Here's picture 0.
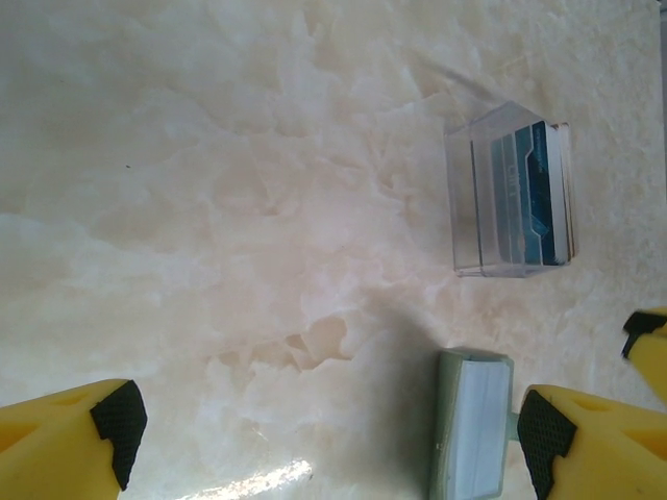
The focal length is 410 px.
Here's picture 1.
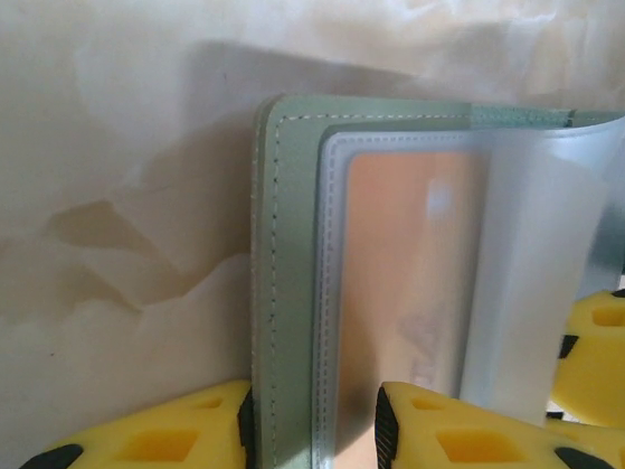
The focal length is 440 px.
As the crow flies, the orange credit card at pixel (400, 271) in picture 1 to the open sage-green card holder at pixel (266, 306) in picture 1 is 3.3 centimeters.
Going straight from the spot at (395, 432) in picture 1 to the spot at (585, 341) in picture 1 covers 8.0 centimeters.
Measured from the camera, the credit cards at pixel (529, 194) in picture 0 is 25.9 centimeters away.
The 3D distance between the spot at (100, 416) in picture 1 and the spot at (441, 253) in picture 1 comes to 7.9 centimeters.
